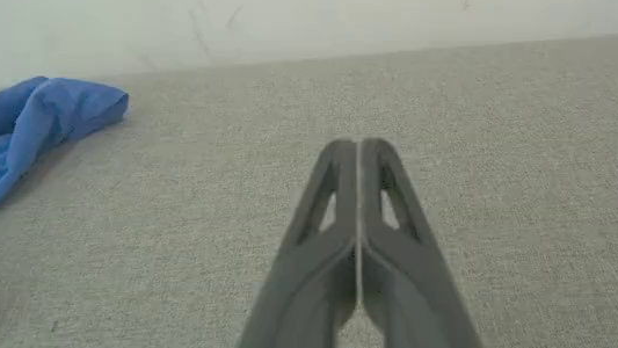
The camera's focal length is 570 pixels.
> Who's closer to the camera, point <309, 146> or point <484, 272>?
Point <484, 272>
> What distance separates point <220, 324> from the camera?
273 mm
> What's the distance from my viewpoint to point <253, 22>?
577 mm
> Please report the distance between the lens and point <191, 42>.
595 mm
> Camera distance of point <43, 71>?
624 mm
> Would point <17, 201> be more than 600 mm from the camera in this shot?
No
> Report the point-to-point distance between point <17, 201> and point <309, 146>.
173 mm
